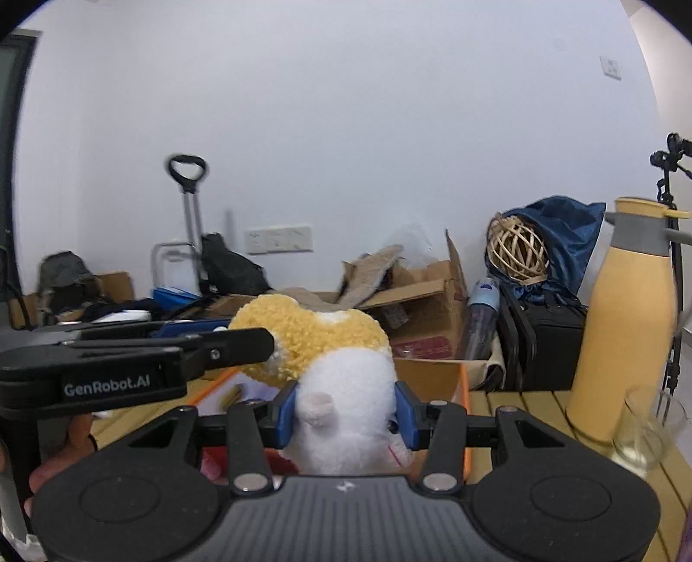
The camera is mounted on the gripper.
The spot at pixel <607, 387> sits 0.288 m from the camera.
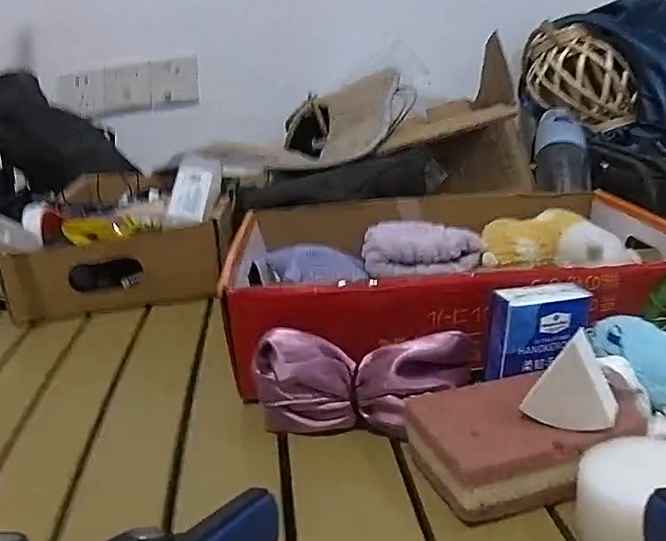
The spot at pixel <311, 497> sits 0.289 m from the camera.
